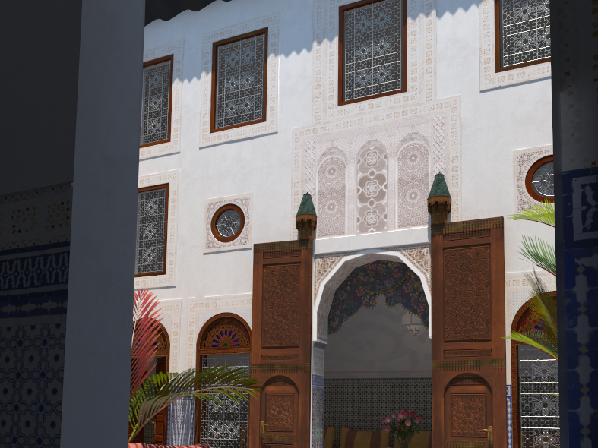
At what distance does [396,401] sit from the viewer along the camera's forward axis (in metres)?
7.76

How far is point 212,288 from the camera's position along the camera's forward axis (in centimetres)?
653

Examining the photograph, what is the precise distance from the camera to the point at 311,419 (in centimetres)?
571

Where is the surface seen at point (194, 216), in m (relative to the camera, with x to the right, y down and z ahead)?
(-1.06, -0.08, 6.85)

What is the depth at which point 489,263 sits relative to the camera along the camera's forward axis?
541 centimetres

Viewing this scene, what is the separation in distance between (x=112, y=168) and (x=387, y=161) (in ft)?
16.9

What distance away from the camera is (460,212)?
18.7 ft

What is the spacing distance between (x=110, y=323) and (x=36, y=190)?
14.1 inches

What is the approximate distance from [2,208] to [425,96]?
522 cm

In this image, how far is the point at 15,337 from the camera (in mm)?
1171

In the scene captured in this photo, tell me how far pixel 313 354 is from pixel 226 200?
1.83 meters

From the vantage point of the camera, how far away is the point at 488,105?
5.86 m

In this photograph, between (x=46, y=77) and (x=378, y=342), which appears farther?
(x=378, y=342)

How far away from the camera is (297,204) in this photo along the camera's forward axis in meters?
6.36

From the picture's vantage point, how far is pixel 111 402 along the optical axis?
0.99 m

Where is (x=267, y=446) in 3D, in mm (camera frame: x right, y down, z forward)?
(-274, 1976, 5737)

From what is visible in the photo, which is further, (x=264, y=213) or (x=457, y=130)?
(x=264, y=213)

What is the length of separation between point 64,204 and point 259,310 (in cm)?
499

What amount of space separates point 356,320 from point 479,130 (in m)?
3.19

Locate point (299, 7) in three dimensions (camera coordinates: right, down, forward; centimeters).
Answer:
(0, -204, 694)

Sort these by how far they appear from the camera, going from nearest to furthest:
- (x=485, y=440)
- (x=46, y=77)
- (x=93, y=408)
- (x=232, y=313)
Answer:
(x=93, y=408)
(x=46, y=77)
(x=485, y=440)
(x=232, y=313)

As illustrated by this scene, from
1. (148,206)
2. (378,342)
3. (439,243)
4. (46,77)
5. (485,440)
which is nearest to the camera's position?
(46,77)

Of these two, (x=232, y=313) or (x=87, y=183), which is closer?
(x=87, y=183)
